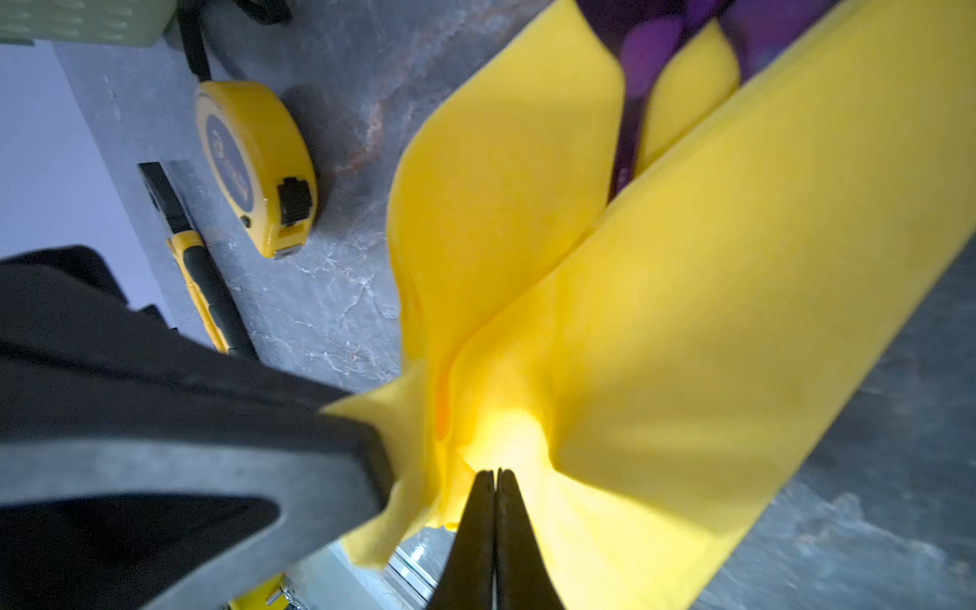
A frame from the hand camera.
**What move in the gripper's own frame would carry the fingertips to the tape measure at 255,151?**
You'd move 8.4 cm left, 7.5 cm up and 7.2 cm forward.

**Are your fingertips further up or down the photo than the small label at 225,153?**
The fingertips are further down in the photo.

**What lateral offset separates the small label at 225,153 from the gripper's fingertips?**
I'd say 10.5 cm left.

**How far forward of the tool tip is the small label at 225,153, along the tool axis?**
8.4 cm along the approach axis.

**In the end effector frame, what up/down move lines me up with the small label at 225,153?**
A correction of 7.3 cm up.

